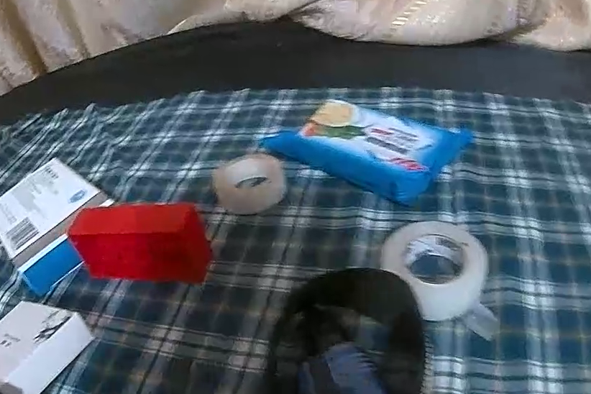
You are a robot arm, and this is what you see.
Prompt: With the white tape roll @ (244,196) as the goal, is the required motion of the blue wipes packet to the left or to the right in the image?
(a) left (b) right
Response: (a) left

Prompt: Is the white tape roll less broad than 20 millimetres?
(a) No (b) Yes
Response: (a) No

